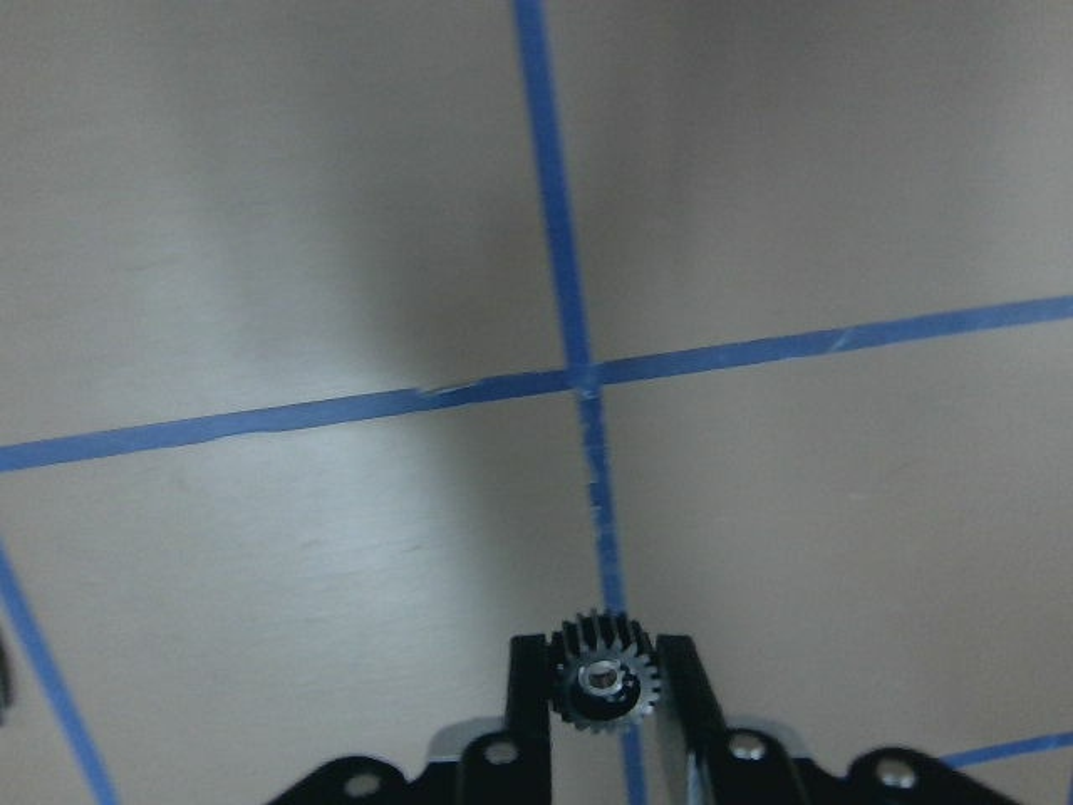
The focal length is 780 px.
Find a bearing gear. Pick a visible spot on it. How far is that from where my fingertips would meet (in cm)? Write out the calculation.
Where the fingertips would meet: pixel (601, 684), depth: about 16.0 cm
Bearing gear: pixel (606, 688), depth: about 14.1 cm
Forward = object depth - fingertip depth = 14.1 - 16.0 = -1.9 cm
Right of the fingertips: about -0.1 cm
Down from the fingertips: about -0.6 cm
Straight-line distance = sqrt(forward^2 + right^2 + down^2) = sqrt((-1.9)^2 + (-0.1)^2 + (-0.6)^2) = 2.0 cm
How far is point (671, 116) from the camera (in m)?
0.272
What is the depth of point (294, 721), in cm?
34.7
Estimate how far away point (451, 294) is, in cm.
28.6
